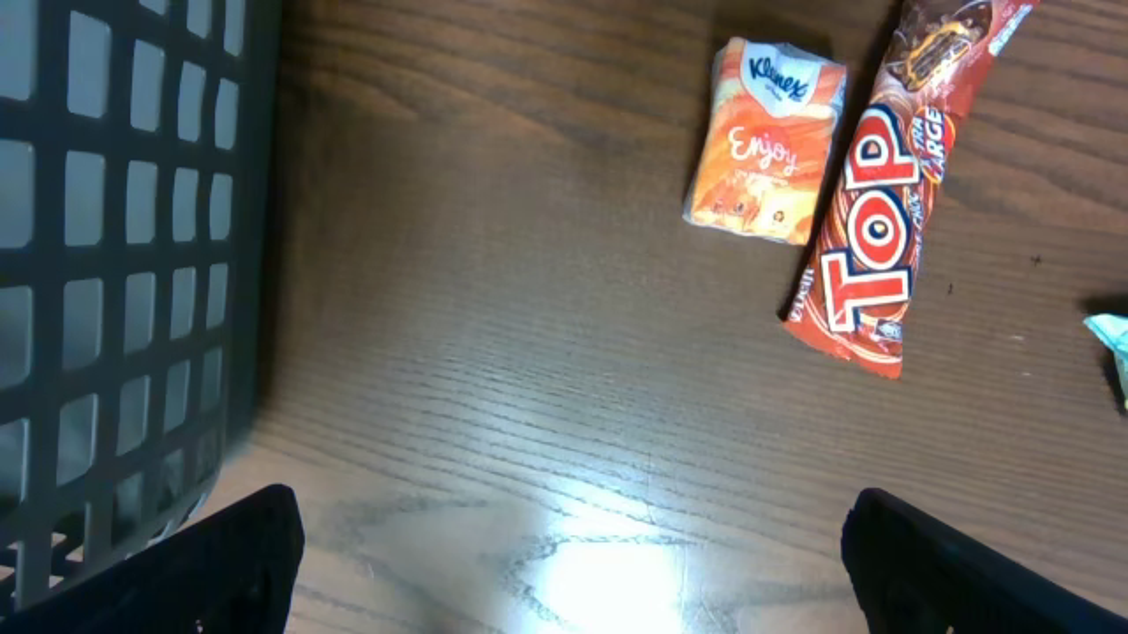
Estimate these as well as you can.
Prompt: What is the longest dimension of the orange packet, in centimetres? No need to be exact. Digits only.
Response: 8

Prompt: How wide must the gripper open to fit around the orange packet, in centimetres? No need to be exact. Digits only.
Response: 5

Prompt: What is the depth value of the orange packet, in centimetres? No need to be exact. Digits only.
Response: 22

